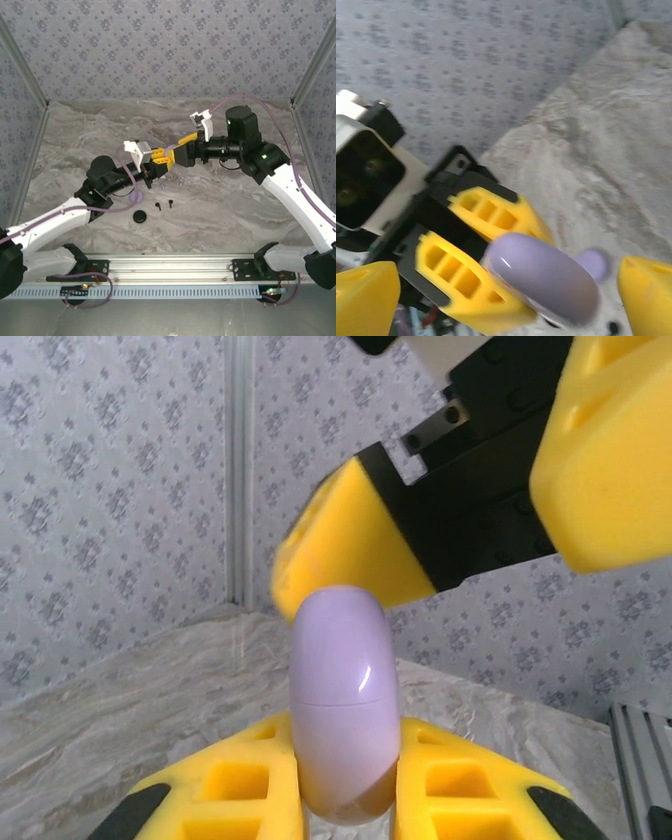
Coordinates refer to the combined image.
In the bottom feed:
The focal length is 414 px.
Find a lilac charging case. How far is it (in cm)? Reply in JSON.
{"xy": [344, 703], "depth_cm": 6.7}
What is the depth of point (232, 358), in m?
0.738
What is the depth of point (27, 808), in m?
0.395
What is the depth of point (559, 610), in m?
0.644
